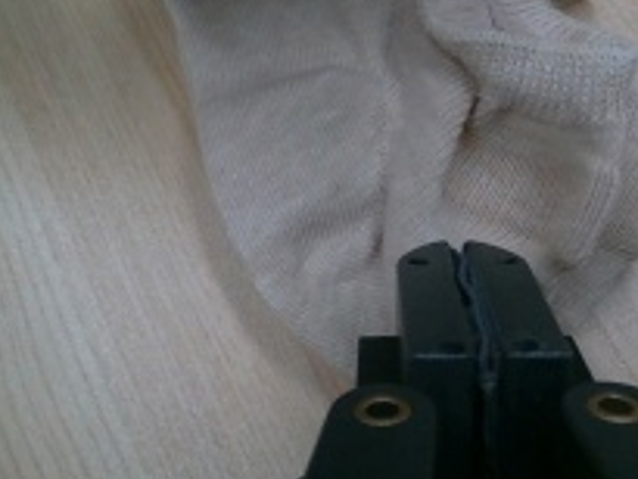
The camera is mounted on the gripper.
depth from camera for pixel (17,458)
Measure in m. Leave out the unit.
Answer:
0.117
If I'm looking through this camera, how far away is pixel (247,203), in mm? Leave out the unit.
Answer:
113
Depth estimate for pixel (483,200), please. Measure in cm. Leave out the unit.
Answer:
10.4
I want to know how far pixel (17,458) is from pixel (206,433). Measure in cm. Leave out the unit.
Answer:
3.2
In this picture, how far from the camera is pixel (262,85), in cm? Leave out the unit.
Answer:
12.1
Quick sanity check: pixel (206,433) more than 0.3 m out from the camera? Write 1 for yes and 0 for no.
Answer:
0
